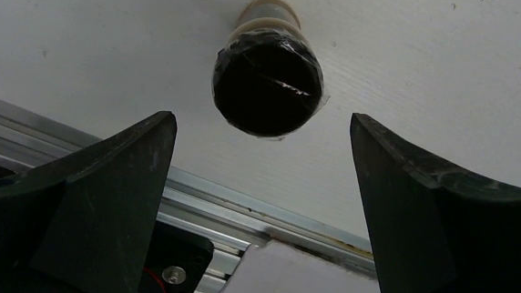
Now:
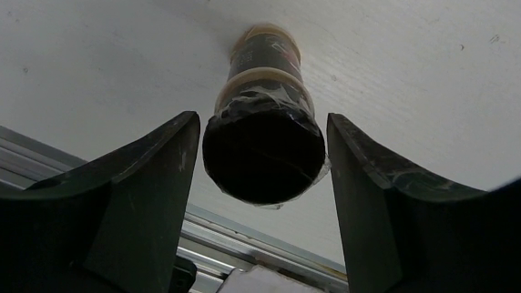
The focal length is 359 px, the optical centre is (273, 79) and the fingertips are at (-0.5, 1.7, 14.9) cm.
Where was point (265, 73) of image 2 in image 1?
[268, 22]
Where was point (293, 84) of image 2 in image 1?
[294, 32]
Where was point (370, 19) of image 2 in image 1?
out of view
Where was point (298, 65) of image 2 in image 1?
[298, 28]
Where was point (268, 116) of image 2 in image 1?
[272, 47]
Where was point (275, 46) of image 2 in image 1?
[276, 10]
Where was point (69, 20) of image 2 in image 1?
[83, 2]
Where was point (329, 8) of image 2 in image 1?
out of view
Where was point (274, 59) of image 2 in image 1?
[274, 15]
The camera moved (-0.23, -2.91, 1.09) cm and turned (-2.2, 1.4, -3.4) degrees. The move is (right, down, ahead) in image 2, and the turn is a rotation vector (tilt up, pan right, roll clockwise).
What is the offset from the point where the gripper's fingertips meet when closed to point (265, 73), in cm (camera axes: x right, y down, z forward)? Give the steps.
In image 1: (268, 22)
Lens distortion: small
Corrected for the turn = (268, 22) rotated by (2.2, -1.4, 3.4) degrees = (263, 7)
Disparity in y = 7 - 73 = -66 px
Pixels from centre = 7 - 79 = -72 px
Depth = (focal length × move down - pixels from centre × move ahead) / disparity = (359 × (-2.91) - (-72) × 1.09) / (-66) = (-1044.69 - (-78.48)) / (-66) = -966.21 / (-66) = 14.6 cm
Right of the camera = (x - centre x) × depth / focal length = (265 - 273) × 14.6 / 359 = -0.3 cm
Down from the camera = (y - centre y) × depth / focal length = (73 - 79) × 14.6 / 359 = -0.2 cm
From the fingertips = (right, down, depth) - fingertips = (-0.3, -0.2, 14.6) - (-0.5, 1.7, 14.9) = (0.2, -1.9, -0.3) cm
If I closed now, would that point be between the fingertips? maybe
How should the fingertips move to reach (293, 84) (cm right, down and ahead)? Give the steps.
In image 1: (294, 32)
Lens distortion: small
Corrected for the turn = (294, 32) rotated by (2.2, -1.4, 3.4) degrees = (288, 19)
Disparity in y = 19 - 84 = -65 px
Pixels from centre = 19 - 79 = -60 px
Depth = (focal length × move down - pixels from centre × move ahead) / disparity = (359 × (-2.91) - (-60) × 1.09) / (-65) = (-1044.69 - (-65.4)) / (-65) = -979.29 / (-65) = 15.1 cm
Right of the camera = (x - centre x) × depth / focal length = (293 - 273) × 15.1 / 359 = 0.8 cm
Down from the camera = (y - centre y) × depth / focal length = (84 - 79) × 15.1 / 359 = 0.2 cm
From the fingertips = (right, down, depth) - fingertips = (0.8, 0.2, 15.1) - (-0.5, 1.7, 14.9) = (1.3, -1.5, 0.2) cm
If I closed now, would that point be between the fingertips? maybe
